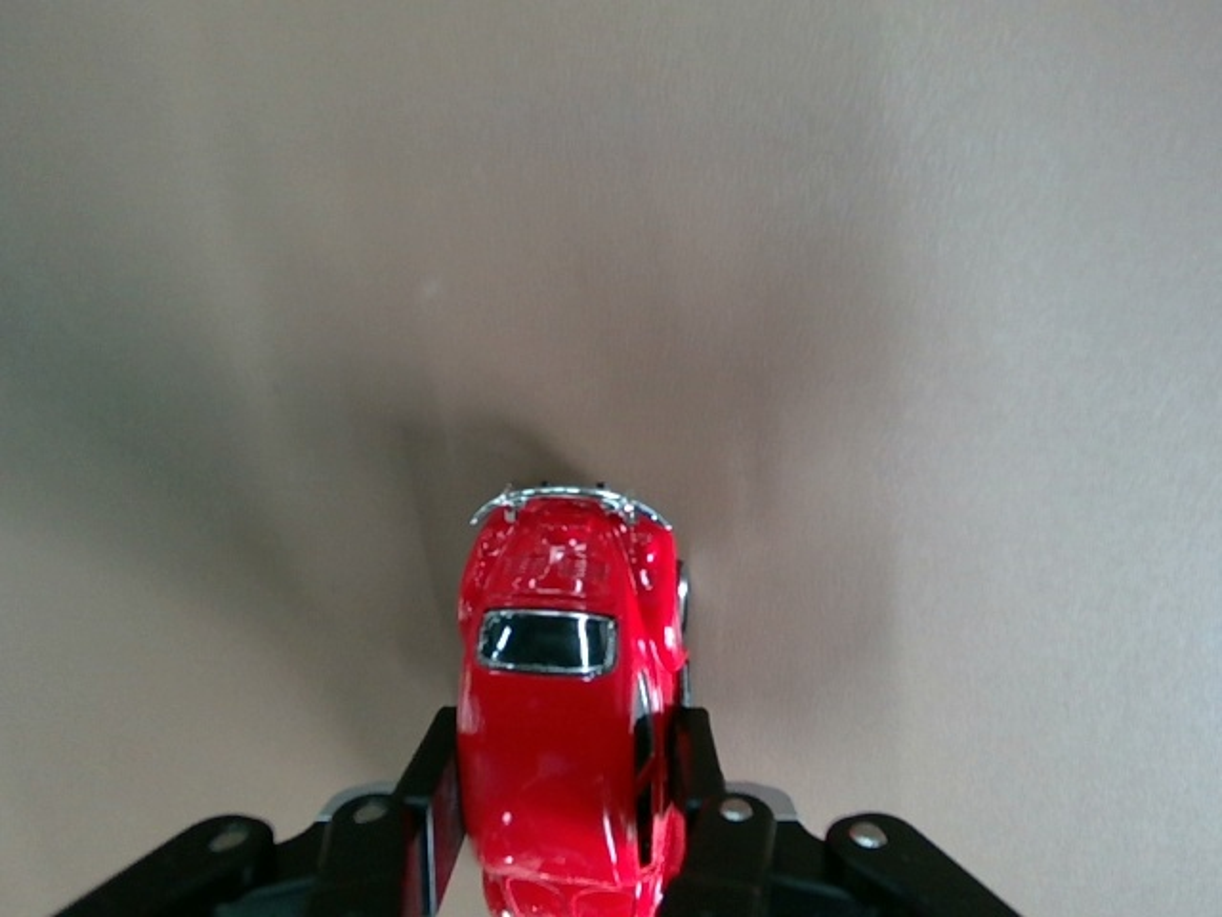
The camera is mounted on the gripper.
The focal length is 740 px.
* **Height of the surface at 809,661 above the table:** 0.0 centimetres.
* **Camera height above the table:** 14.2 centimetres.
